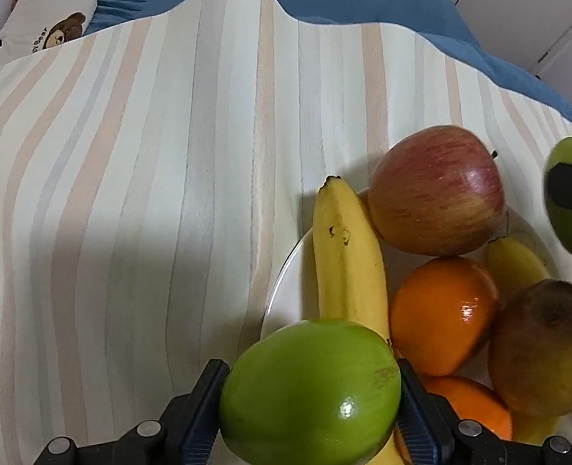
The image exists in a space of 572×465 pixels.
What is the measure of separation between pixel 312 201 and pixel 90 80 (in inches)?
6.03

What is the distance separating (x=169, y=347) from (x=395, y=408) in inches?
3.79

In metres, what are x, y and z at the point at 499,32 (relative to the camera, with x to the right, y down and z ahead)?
(1.091, -1.135, 1.211)

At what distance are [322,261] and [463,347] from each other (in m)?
0.073

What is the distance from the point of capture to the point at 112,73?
15.8 centimetres

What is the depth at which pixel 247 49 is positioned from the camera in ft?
0.518

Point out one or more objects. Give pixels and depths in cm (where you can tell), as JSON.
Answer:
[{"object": "red apple", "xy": [435, 189], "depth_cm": 11.5}, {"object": "brownish pear", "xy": [551, 343]}, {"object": "green apple", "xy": [310, 398], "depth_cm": 7.3}, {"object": "bear-print pillow", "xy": [50, 4]}, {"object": "white plate", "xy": [283, 274], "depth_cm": 14.7}, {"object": "striped cloth", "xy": [119, 183], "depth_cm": 14.0}]

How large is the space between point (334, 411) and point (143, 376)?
9.0cm

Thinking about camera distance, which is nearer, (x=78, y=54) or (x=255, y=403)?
(x=255, y=403)

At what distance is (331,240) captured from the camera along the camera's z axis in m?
0.138

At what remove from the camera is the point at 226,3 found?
15.0cm

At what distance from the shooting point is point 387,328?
13.0 centimetres

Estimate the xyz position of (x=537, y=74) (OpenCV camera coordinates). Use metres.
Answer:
(1.535, -1.085, 1.406)

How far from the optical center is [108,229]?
0.436 feet

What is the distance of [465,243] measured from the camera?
0.398 feet

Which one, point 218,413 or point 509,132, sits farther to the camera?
point 509,132

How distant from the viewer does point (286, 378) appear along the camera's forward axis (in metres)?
0.077

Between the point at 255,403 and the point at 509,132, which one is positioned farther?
the point at 509,132
